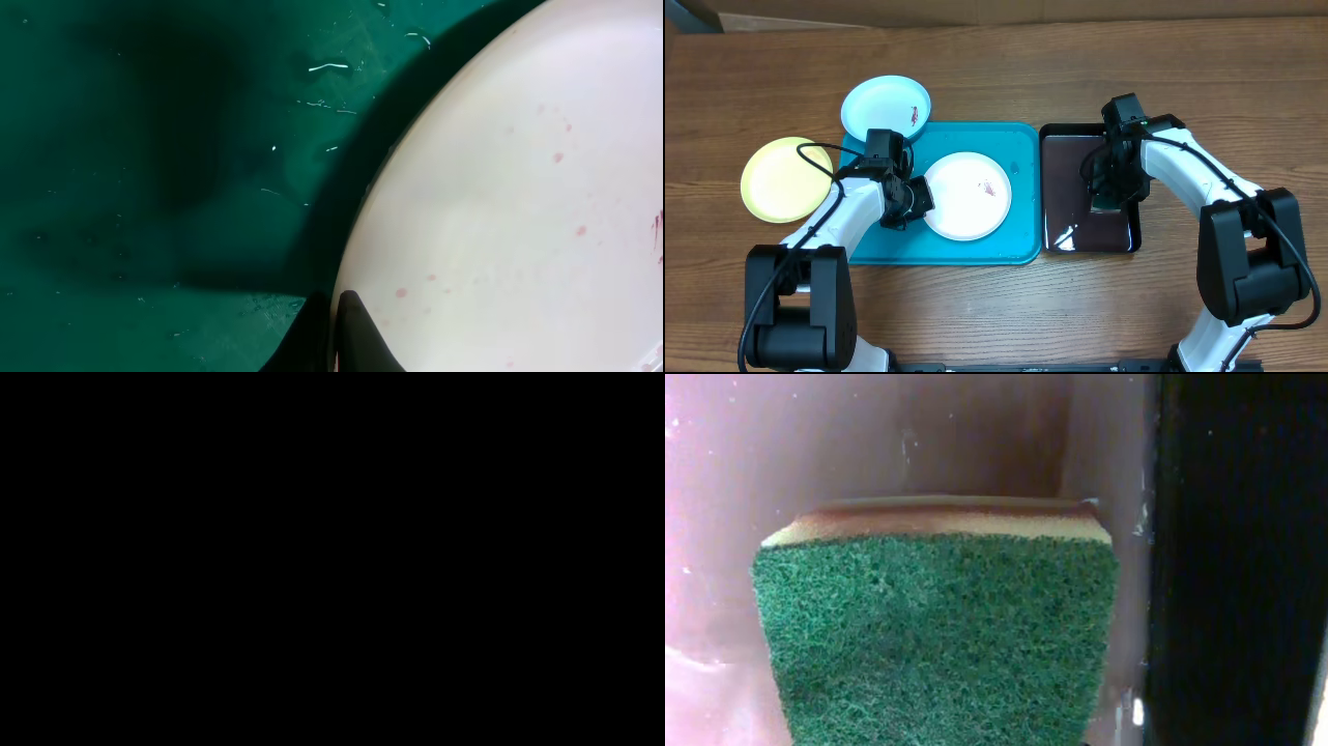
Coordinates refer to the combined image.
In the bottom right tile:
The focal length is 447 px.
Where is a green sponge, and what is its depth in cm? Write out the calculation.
Location: (938, 685)
Edge pixels: (774, 673), (1100, 673)
Size in pixels = 1100 − 774 = 326 px
Real size ≈ 5.2 cm
Depth = focal length × real size / size in pixels = 447 × 5.2 / 326 = 7.1 cm
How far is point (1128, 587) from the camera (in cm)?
9.4
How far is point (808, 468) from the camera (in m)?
0.091
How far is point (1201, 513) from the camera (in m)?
0.072
